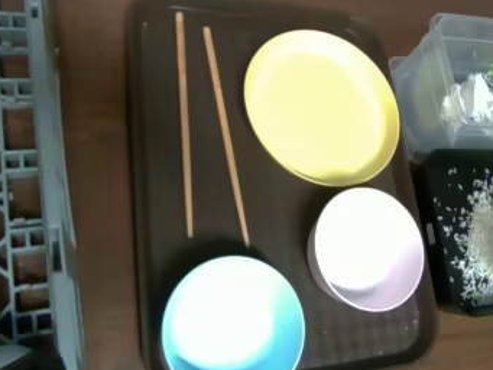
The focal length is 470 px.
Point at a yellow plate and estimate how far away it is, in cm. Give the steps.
Pixel: (320, 101)
Edges: (261, 47), (382, 168)
Apparent span = √((382 − 261)² + (168 − 47)²) = 171 px
Physical span ≈ 18.5 cm
Distance = focal length × physical span ÷ apparent span = 470 × 18.5 ÷ 171 = 50.8 cm
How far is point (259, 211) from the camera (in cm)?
46.7
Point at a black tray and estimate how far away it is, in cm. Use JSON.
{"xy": [359, 340], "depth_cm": 47.1}
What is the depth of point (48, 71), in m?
0.34
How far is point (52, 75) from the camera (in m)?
0.38
